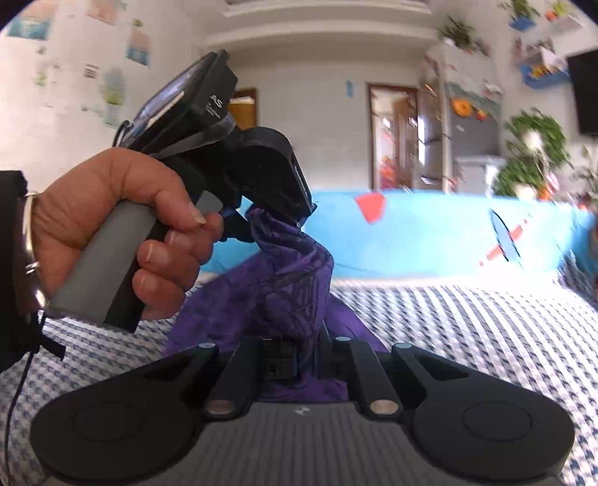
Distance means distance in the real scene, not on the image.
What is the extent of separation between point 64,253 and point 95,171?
44 mm

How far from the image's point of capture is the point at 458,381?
0.060 metres

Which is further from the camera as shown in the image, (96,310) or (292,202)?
(292,202)

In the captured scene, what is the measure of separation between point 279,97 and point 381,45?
6.190ft

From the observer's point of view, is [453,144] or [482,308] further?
[453,144]

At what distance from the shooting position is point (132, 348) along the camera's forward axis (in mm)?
328

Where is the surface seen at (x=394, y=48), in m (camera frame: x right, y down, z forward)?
(1.483, -3.341, 3.288)

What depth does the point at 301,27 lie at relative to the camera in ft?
8.260

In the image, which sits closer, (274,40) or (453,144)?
(453,144)

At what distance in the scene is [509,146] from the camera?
1.371 meters

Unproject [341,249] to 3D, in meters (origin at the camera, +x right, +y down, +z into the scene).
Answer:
(0.077, -0.018, 0.523)

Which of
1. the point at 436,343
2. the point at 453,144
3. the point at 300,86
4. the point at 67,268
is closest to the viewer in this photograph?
the point at 67,268

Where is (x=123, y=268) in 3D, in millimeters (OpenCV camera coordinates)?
(-90, 5, 120)

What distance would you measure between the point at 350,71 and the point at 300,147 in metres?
1.530

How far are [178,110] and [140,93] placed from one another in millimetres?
2321

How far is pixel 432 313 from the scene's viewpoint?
384 mm

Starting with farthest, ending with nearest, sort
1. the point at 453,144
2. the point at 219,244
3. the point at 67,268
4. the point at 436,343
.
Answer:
the point at 453,144 → the point at 219,244 → the point at 436,343 → the point at 67,268

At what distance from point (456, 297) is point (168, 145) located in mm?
463

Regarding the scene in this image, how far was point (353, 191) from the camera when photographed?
531 millimetres

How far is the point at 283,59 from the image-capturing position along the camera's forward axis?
360.1cm

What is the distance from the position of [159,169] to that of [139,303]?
2.85 inches

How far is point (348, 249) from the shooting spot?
1.711 feet

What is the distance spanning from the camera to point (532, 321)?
0.313 m
